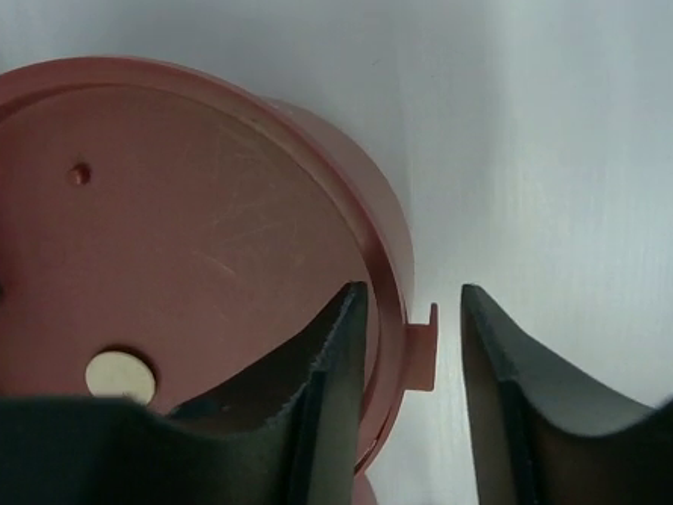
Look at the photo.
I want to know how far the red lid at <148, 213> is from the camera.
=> 0.162 m
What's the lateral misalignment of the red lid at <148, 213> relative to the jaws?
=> left by 0.072 m
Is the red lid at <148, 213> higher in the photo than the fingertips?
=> yes
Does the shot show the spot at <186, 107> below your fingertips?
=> no
